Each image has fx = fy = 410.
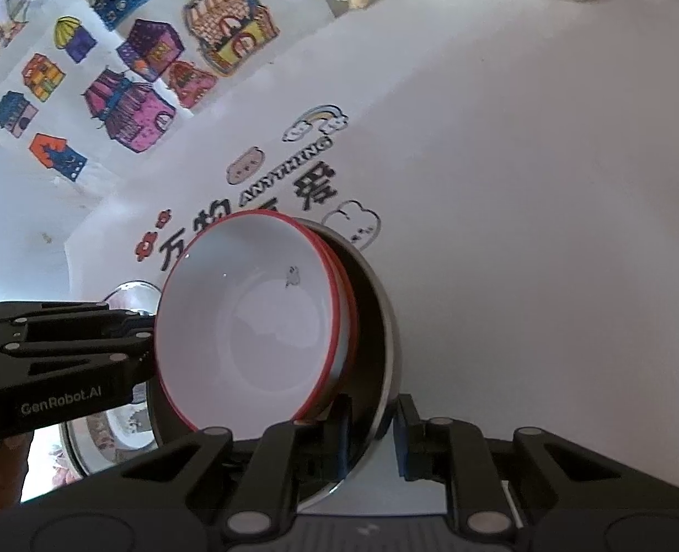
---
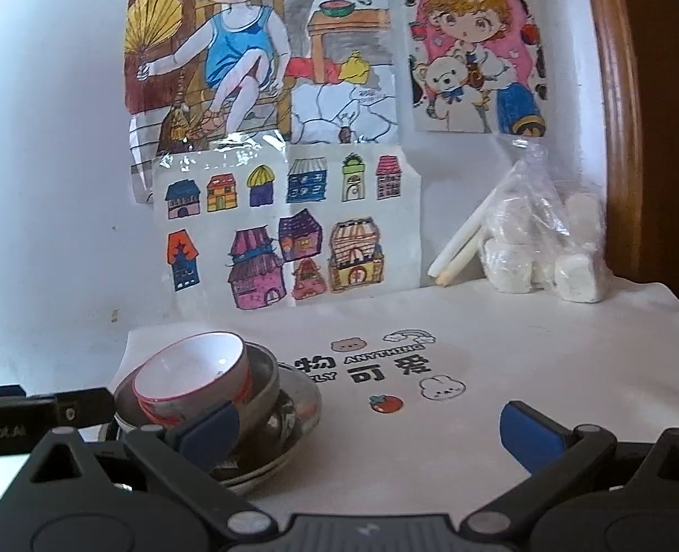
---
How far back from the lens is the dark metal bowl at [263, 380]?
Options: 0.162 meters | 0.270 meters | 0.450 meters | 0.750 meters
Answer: 0.270 meters
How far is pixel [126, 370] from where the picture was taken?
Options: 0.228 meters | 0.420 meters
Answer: 0.420 meters
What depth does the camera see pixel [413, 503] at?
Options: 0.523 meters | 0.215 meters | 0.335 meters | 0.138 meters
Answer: 0.215 meters
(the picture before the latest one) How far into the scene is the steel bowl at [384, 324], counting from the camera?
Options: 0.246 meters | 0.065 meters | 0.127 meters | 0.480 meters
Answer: 0.127 meters
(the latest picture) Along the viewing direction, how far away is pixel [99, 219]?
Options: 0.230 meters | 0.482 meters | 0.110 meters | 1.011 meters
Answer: 0.482 meters
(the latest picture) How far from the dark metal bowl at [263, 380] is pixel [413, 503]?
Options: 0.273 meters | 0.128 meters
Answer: 0.128 meters
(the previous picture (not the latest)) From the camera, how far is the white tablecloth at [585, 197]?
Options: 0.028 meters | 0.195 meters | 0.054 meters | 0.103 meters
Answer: 0.195 meters
